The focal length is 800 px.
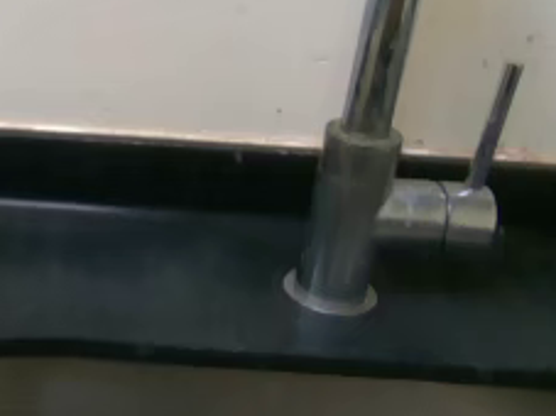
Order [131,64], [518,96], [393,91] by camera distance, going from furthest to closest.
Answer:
[518,96] → [131,64] → [393,91]

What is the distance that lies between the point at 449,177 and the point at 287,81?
0.383 feet

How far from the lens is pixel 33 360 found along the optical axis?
14.74 inches

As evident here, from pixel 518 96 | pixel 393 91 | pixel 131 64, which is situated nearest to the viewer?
pixel 393 91

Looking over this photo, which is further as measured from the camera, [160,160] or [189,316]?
[160,160]

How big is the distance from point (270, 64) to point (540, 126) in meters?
0.170

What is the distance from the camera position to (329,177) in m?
0.415

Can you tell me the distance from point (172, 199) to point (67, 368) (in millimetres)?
150

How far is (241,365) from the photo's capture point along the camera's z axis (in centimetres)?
39.5

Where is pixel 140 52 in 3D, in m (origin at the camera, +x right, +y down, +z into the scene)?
(-0.081, -0.092, 0.471)

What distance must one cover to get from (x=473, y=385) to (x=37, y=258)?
229 mm

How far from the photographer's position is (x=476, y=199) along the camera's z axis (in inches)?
17.31

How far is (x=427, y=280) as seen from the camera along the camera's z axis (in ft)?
1.588

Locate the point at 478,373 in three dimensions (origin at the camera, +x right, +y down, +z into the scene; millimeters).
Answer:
(92, 79, 420)

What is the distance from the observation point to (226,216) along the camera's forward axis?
51.0 cm

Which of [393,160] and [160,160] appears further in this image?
[160,160]

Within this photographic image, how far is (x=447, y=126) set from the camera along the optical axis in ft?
1.740

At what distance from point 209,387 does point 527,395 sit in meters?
0.153

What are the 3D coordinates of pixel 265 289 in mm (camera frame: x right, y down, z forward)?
(-8, 44, 446)

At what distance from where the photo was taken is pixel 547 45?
51.7cm

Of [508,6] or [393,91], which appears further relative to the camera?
[508,6]

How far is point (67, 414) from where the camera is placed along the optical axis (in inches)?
15.45

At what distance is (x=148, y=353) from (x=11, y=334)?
0.067 metres
